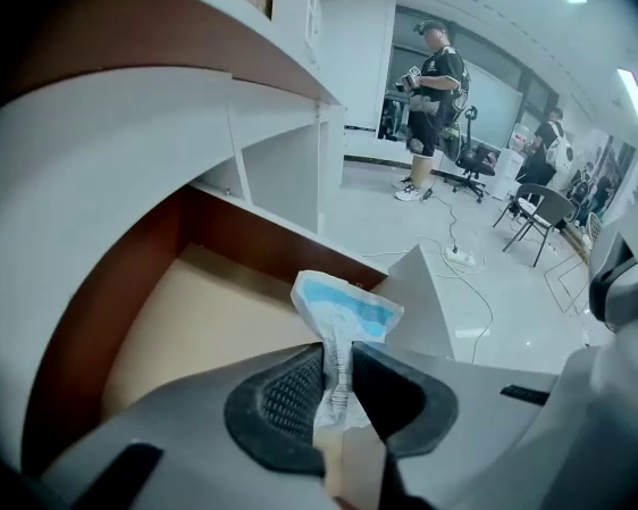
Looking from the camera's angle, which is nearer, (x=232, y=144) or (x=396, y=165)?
(x=232, y=144)

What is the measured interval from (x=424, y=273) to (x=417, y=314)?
4.4 cm

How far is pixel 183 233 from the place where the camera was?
20.6 centimetres

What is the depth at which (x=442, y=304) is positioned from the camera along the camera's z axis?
0.127 meters

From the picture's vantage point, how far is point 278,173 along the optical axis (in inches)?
26.39

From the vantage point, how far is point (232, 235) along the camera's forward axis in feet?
0.702

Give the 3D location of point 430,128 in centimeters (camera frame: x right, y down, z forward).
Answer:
(88.8, -104.9, 105.4)

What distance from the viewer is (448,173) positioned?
2206 mm

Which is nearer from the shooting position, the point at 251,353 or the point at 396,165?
the point at 251,353

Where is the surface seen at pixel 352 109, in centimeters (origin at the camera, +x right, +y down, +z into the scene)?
(42.3, -201.8, 194.1)

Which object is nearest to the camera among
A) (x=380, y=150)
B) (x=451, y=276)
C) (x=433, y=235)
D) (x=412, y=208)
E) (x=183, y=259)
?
(x=183, y=259)

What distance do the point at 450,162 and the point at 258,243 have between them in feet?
10.634

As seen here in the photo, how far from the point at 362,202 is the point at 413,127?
0.794 metres

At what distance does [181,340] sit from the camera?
156mm

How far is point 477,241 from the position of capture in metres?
1.098

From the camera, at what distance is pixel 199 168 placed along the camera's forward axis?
116 mm

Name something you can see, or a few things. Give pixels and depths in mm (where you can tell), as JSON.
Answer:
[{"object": "crumpled white-and-blue wrapper", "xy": [344, 309]}, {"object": "open drawer", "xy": [178, 320], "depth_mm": 167}]

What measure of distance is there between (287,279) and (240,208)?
0.417 ft
